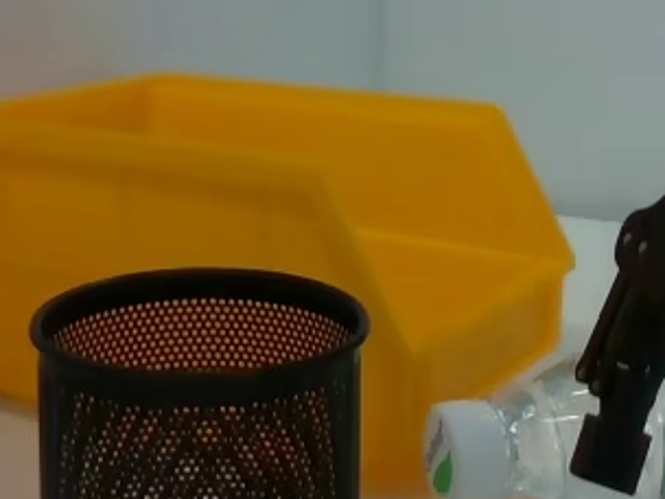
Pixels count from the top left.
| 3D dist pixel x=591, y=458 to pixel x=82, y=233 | 22.8 centimeters. |
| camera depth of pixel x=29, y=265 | 52.8 centimeters. |
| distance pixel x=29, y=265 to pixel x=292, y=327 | 19.9 centimeters. |
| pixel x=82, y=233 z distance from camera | 50.7 centimeters. |
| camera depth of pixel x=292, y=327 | 36.2 centimeters. |
